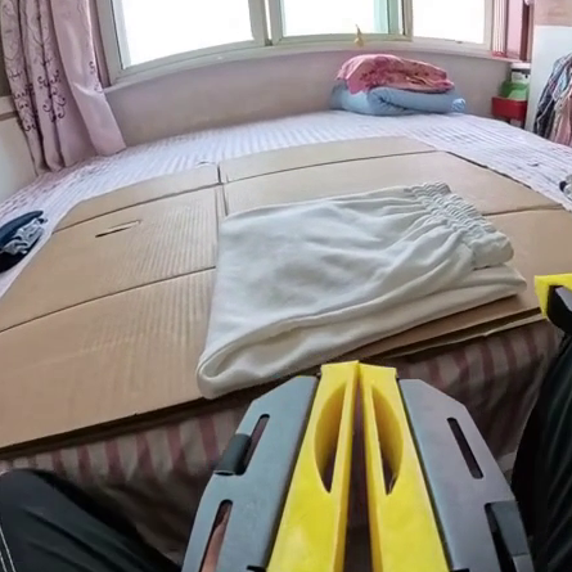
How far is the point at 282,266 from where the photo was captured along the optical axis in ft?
1.65

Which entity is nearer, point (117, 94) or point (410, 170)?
point (410, 170)

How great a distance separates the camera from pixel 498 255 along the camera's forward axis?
18.39 inches

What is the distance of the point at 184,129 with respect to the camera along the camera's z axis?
2440 millimetres

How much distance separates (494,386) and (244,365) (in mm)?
352

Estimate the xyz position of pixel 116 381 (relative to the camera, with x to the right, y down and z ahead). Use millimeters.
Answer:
(-221, 112, 433)

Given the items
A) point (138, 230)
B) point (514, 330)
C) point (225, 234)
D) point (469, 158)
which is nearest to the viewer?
point (514, 330)

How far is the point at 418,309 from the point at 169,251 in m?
0.51

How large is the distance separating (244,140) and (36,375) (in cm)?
158.1

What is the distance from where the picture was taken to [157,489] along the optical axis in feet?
1.29

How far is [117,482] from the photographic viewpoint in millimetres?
385

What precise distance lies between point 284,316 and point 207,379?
0.12 m

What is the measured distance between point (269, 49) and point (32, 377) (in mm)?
2642

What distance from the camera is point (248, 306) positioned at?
1.541ft

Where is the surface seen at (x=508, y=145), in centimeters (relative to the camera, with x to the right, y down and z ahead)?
(91.8, -65.3, 134.0)

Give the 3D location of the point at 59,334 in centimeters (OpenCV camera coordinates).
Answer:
(-38.1, 6.3, 54.9)

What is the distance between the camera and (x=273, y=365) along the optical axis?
1.300 feet

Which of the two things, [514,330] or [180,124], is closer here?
[514,330]

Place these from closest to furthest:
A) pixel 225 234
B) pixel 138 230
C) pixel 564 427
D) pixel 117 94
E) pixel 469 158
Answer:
pixel 564 427 < pixel 225 234 < pixel 138 230 < pixel 469 158 < pixel 117 94

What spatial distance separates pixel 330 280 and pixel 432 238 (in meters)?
0.16

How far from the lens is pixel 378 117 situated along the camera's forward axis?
6.633 ft

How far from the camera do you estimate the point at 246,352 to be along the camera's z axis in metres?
0.41
